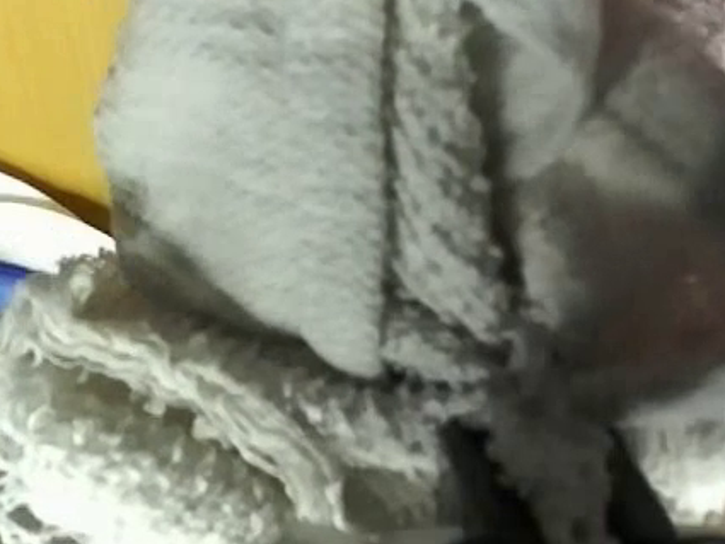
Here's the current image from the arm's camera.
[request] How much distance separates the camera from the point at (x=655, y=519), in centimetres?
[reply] Roughly 13.8 centimetres.
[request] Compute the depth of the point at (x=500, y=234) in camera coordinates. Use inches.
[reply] 6.5 inches or so.
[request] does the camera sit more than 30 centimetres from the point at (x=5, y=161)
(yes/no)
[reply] yes
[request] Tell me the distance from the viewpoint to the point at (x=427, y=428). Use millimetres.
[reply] About 162 millimetres from the camera.
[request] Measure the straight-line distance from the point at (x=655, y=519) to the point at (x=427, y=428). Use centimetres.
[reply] That's roughly 3.5 centimetres.
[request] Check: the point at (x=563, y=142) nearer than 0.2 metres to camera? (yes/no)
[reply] yes
